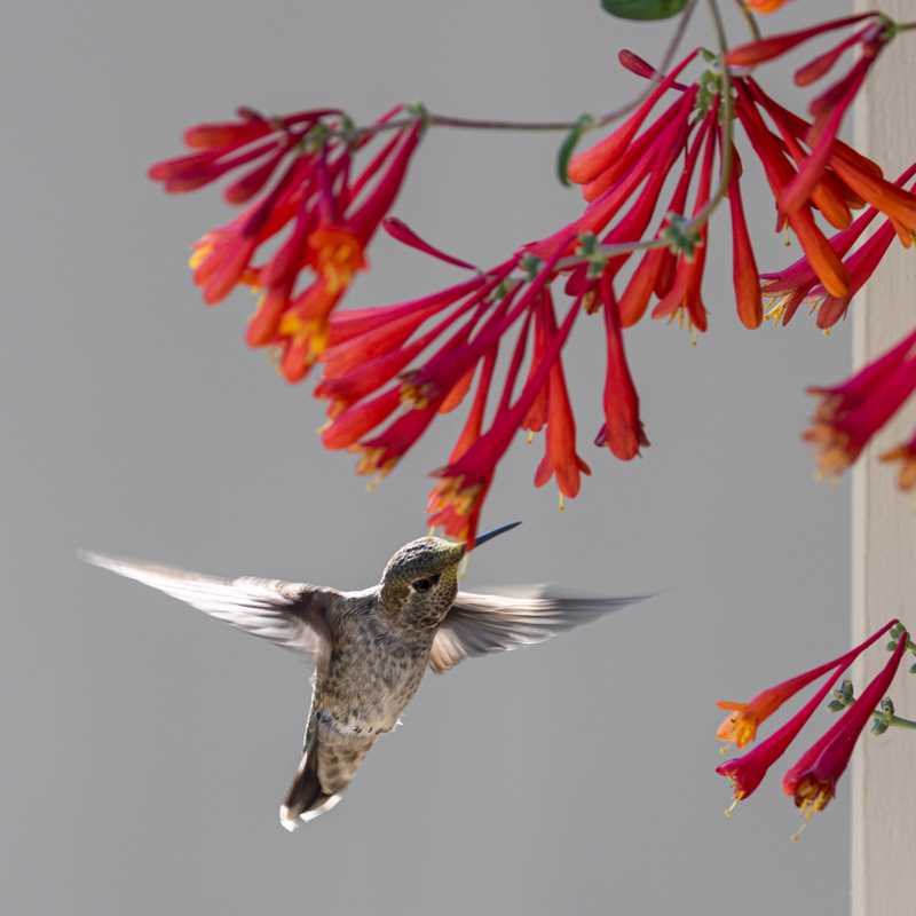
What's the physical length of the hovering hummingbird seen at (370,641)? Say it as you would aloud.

eleven centimetres

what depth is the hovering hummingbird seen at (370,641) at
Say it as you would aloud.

forty-two centimetres

